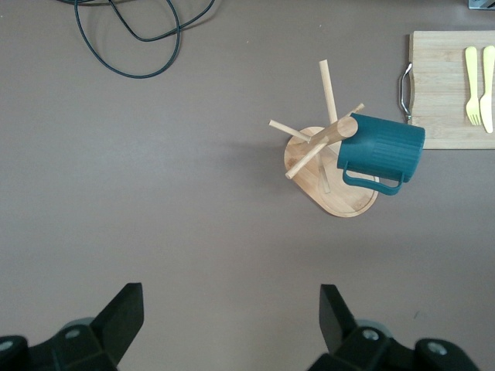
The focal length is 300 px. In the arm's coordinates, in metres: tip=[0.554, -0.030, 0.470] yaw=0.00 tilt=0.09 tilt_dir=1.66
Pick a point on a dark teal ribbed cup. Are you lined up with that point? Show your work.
Dark teal ribbed cup: at (384, 150)
Where the gripper would land: (247, 217)
Error right in the image ≈ 0.181 m
Error up in the image ≈ 0.107 m
Image right, in the arm's axes = (cos(yaw), sin(yaw)) = (cos(0.00), sin(0.00)) = (1.000, 0.000)
Image up, in the arm's axes = (-sin(yaw), cos(yaw)) = (0.000, 1.000)
Move = error right * image right + error up * image up = 0.181 * (1.000, 0.000) + 0.107 * (0.000, 1.000) = (0.181, 0.107) m
Target = tip + move = (0.554, -0.030) + (0.181, 0.107) = (0.735, 0.077) m
Length of the move = sqrt(0.181^2 + 0.107^2) = 0.210 m
Lined up (within 0.02 m)? 0.210 >= 0.02, so no
